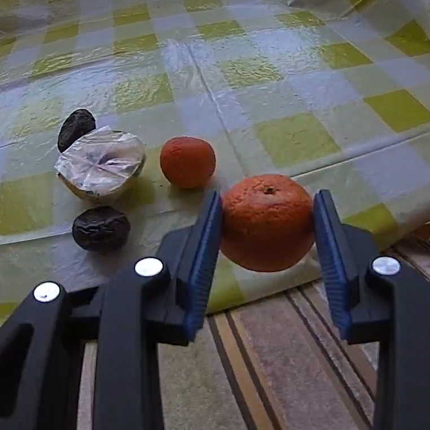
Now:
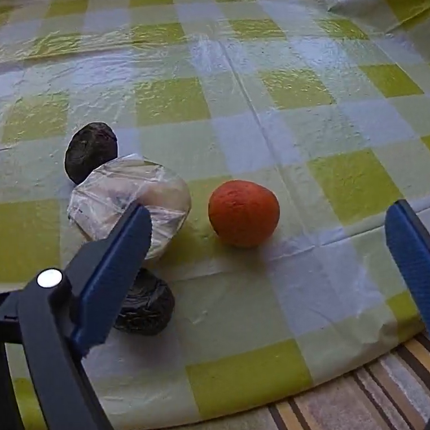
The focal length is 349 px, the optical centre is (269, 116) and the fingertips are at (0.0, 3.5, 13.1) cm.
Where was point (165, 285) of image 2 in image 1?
[122, 215]
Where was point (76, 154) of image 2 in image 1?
[65, 134]
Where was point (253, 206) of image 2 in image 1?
[190, 151]
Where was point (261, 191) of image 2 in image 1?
[199, 143]
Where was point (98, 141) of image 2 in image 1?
[80, 121]
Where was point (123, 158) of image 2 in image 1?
[98, 130]
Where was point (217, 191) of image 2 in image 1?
[165, 146]
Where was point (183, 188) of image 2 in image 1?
[139, 146]
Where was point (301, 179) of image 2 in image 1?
[245, 138]
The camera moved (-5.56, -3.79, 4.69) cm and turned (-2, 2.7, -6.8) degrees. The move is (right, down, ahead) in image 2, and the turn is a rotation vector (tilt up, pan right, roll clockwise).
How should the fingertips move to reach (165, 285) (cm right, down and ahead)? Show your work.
Same point in image 1: (122, 215)
Lens distortion: too large to triangulate
Depth by eye: about 14.5 cm
Right of the camera: about -4.9 cm
Down from the camera: about 8.0 cm
Offset = (right, down, depth) - fingertips = (-4.9, 8.0, 14.5) - (0.0, 3.5, 13.1) = (-4.9, 4.5, 1.4) cm
Between the fingers? no
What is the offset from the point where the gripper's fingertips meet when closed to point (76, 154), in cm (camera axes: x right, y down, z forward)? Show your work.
Same point in image 1: (65, 134)
Lens distortion: too large to triangulate
Depth by eye: about 18.8 cm
Right of the camera: about -11.8 cm
Down from the camera: about 2.3 cm
Offset = (right, down, depth) - fingertips = (-11.8, 2.3, 18.8) - (0.0, 3.5, 13.1) = (-11.8, -1.2, 5.7) cm
Between the fingers? no
